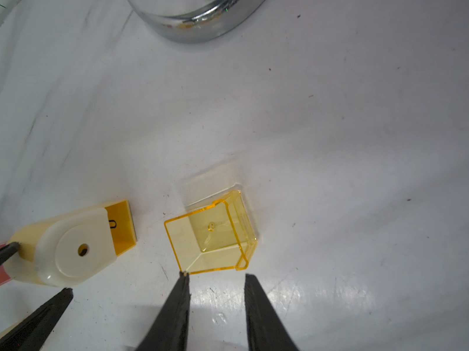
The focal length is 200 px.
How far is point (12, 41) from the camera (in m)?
0.254
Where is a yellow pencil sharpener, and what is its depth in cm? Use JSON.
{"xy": [76, 246], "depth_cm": 14.4}
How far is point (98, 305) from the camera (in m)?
0.247
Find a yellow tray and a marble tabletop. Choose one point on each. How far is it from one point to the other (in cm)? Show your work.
Yellow tray: pixel (210, 240), depth ≈ 17.8 cm
Marble tabletop: pixel (338, 151), depth ≈ 13.4 cm
Gap in the image plane ≈ 11.3 cm
Depth gap = 17.8 - 13.4 = 4.4 cm
Distance = √(gap in the image plane² + depth gap²) = √(11.3² + 4.4²) = 12.1 cm
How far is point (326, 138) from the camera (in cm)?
13.6
